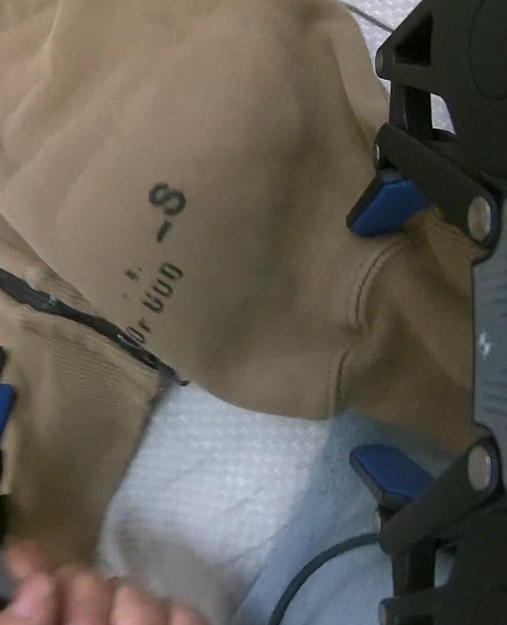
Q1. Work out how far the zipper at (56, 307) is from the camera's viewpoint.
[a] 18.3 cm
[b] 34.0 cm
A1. a

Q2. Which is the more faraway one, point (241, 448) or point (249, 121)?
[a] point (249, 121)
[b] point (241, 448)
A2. b

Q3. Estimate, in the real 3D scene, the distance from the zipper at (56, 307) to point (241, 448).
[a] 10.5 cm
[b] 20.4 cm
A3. a

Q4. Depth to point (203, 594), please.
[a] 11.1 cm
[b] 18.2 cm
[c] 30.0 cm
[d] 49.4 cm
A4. b

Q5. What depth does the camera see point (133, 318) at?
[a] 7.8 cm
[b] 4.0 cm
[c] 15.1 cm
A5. c

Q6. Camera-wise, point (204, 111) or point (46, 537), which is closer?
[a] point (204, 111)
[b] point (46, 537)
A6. a

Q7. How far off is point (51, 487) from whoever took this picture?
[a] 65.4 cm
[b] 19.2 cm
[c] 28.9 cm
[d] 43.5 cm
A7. b

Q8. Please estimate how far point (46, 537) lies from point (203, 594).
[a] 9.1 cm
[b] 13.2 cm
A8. a

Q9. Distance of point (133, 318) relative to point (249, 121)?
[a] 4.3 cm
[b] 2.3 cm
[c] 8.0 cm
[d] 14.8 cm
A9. c

